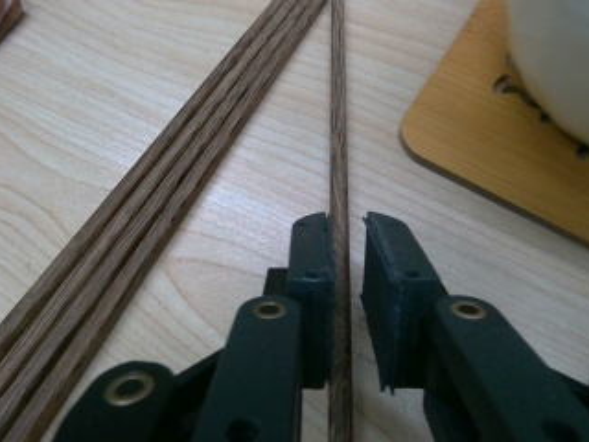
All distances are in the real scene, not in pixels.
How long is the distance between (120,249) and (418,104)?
112mm

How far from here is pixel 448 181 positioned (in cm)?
13.3

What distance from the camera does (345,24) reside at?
0.16m

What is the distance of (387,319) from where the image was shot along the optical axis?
76 millimetres

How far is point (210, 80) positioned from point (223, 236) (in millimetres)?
61

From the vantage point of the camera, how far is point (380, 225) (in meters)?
0.09

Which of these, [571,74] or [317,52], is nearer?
[571,74]

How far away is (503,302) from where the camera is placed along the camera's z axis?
11.6 centimetres

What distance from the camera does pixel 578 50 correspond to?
0.09 metres

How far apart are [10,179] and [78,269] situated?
49mm

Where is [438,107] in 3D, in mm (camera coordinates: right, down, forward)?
(52, -40, 140)

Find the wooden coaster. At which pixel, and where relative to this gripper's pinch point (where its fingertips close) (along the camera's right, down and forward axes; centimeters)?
[512,166], offset (5.9, -2.5, 1.8)

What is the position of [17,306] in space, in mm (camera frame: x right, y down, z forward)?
(-83, 26, 123)

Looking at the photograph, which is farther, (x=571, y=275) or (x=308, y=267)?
(x=571, y=275)

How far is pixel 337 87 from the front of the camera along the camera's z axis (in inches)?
5.90

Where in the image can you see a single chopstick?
(337, 139)

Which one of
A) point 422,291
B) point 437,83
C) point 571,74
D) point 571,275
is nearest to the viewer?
point 422,291

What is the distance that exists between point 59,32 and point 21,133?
0.05 meters

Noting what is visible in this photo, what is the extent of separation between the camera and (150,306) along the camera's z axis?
0.408ft
